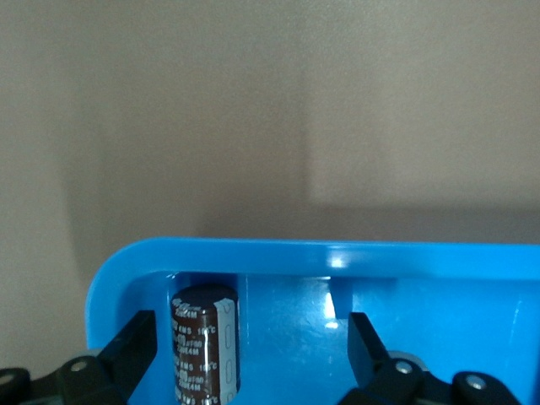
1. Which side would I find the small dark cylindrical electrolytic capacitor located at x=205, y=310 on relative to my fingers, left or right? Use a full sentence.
The small dark cylindrical electrolytic capacitor located at x=205, y=310 lies to the gripper's left.
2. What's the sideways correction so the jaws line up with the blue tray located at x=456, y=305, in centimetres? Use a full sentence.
Seen from the wrist camera, the blue tray located at x=456, y=305 is offset from the fingertips by 9.9 cm right.
